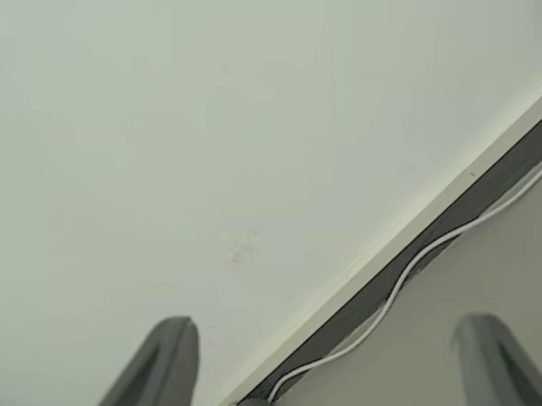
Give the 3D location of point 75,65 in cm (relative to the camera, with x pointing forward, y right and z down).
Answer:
(61.1, -17.1, -11.9)

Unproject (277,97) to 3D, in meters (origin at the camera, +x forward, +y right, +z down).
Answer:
(0.640, 0.007, -0.097)

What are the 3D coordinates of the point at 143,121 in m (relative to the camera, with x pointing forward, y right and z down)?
(0.647, -0.120, -0.075)

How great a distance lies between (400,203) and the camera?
71.9 centimetres

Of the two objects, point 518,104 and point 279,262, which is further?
point 279,262

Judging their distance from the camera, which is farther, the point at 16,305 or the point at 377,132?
the point at 16,305

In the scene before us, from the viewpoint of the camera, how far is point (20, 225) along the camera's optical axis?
712 millimetres

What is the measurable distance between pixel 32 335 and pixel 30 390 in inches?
4.14

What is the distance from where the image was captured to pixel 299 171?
69.0 cm

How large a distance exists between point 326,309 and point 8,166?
381 mm

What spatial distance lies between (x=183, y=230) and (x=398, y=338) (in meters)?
0.265

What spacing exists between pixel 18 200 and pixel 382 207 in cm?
37.9

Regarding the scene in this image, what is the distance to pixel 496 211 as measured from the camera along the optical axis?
0.686 metres

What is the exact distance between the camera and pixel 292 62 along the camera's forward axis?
619 mm

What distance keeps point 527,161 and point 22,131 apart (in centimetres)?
49.6

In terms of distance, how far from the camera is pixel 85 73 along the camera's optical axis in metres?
0.616

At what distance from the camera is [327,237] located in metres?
0.743

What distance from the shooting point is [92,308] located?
0.787m

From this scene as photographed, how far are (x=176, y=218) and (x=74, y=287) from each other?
0.157 m

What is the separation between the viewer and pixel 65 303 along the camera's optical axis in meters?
0.779

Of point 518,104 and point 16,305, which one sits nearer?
point 518,104
